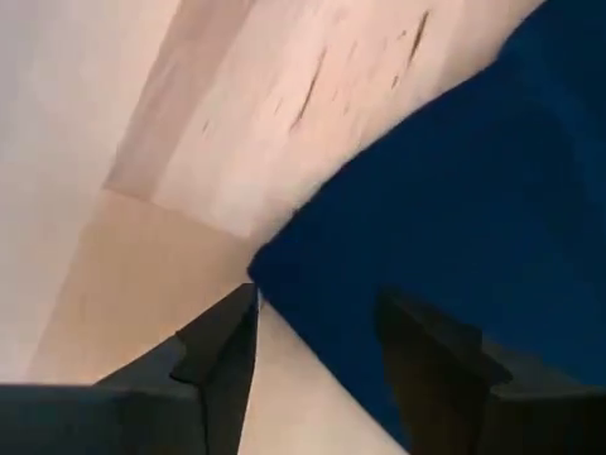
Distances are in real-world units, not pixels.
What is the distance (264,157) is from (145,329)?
62 millimetres

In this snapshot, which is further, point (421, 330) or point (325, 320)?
point (325, 320)

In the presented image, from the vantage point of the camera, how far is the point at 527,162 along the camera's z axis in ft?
0.54

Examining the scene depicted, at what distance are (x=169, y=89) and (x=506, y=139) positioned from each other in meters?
0.13

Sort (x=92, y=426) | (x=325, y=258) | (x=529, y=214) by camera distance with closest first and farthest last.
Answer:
(x=92, y=426)
(x=325, y=258)
(x=529, y=214)

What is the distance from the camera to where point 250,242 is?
127mm

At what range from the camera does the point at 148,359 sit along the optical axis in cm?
6.3

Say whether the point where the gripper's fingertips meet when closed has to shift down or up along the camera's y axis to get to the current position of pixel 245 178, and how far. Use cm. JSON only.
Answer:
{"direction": "up", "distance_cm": 3.5}

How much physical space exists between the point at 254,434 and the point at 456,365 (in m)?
0.08

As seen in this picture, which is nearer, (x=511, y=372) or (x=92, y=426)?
(x=92, y=426)

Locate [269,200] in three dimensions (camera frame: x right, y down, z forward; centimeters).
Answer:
(-1.1, -0.9, 12.9)

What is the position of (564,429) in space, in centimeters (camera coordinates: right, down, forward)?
(2.9, 2.3, 4.7)

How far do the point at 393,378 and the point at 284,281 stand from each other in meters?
0.05

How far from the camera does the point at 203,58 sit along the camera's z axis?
12.1cm

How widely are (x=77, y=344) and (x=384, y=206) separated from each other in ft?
0.34

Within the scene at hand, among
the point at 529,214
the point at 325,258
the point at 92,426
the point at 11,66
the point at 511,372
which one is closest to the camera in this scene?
the point at 92,426

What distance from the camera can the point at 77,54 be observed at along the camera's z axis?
109 mm

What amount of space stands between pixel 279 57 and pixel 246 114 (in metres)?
0.02

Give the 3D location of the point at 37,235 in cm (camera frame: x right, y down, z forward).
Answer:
(-7.1, 0.2, 10.5)

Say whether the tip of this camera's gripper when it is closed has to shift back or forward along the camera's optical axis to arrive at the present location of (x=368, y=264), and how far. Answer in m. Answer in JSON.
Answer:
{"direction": "forward", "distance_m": 0.031}

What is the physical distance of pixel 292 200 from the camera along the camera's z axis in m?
0.13

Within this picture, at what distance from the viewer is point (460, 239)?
15.4 centimetres

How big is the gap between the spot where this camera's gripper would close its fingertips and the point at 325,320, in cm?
2.8

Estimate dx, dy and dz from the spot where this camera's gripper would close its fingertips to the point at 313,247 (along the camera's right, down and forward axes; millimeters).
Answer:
(-2, -14, 24)

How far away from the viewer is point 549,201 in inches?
6.64

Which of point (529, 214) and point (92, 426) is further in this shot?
point (529, 214)

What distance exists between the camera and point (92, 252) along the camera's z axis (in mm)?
110
